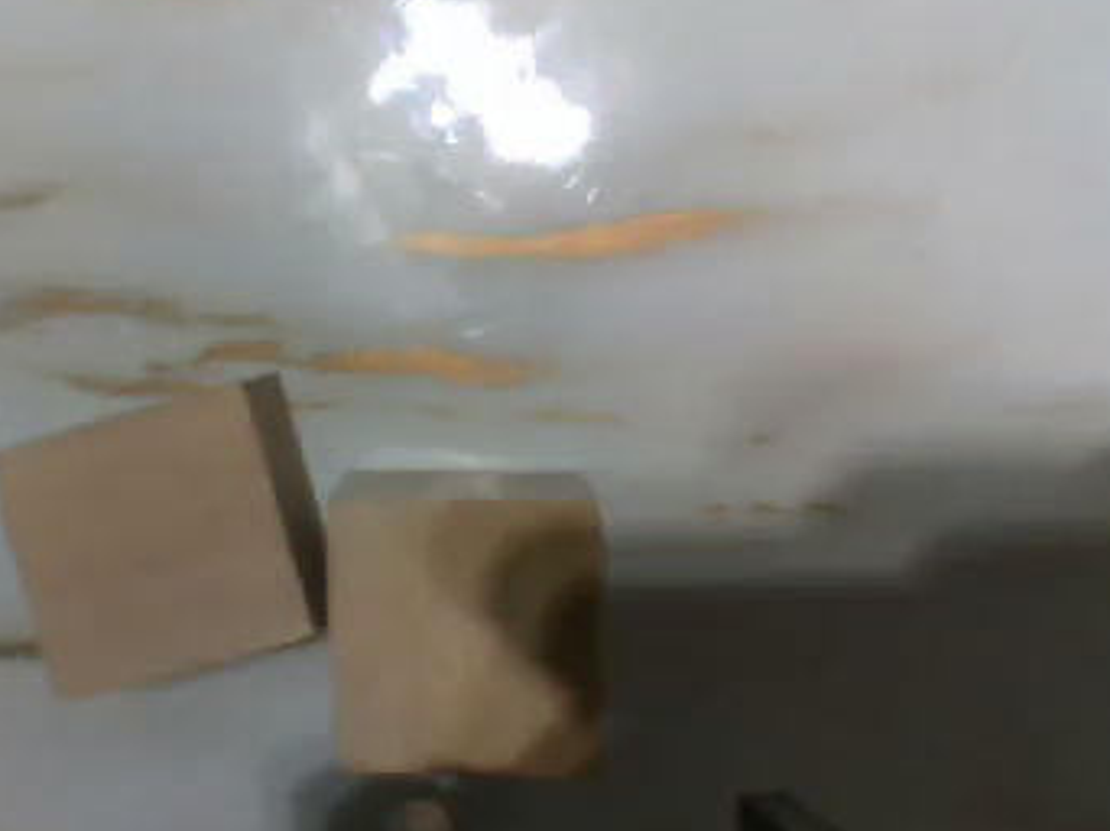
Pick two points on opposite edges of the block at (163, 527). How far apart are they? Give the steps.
True size ≈ 4.8 cm
Edge pixels: (131, 414), (204, 667)
Size in the image = √((204 - 131)² + (667 - 414)²) = 263 px
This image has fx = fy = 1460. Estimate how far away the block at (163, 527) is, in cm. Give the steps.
Distance = focal length · true size / size in the image = 1460 · 4.8 / 263 = 26.6 cm
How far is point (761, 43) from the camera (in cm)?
29.1
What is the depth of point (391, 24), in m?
0.298
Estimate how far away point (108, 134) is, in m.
0.306
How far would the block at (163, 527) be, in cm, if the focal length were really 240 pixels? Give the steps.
Distance = focal length · true size / size in the image = 240 · 4.8 / 263 = 4.4 cm
